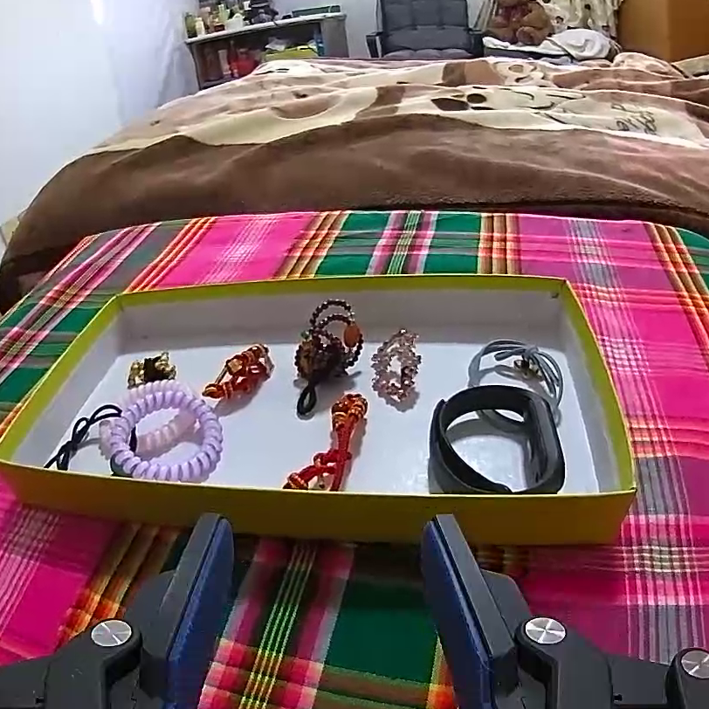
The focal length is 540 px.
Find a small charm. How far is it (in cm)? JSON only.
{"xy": [246, 370], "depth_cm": 28.3}
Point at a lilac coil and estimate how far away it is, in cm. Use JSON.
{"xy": [178, 397], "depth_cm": 26.9}
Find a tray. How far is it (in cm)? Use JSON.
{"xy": [387, 500], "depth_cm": 18.3}
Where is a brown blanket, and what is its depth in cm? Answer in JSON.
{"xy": [629, 137], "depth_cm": 77.0}
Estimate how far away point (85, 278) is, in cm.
43.6
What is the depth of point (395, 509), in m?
0.19
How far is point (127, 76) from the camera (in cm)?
192.8
